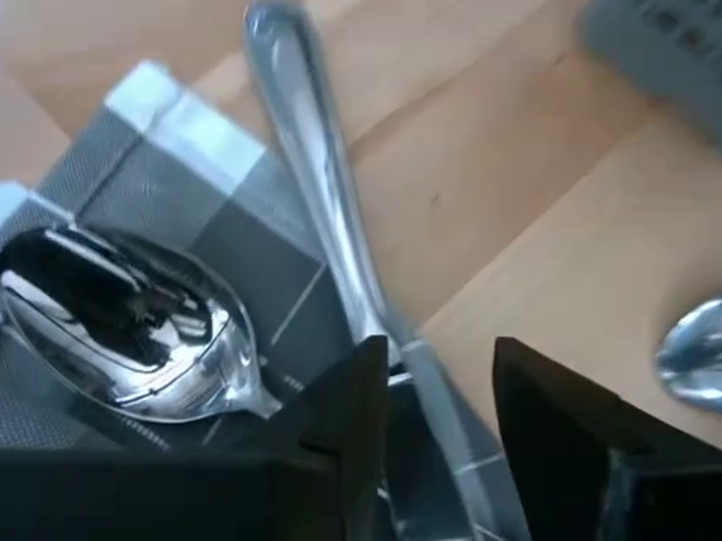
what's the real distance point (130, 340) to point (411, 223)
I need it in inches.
3.0in
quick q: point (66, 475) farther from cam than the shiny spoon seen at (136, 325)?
No
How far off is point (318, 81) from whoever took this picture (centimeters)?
13.5cm
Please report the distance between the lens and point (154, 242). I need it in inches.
5.1in
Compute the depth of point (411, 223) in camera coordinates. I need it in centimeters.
13.8cm
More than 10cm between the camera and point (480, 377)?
Yes
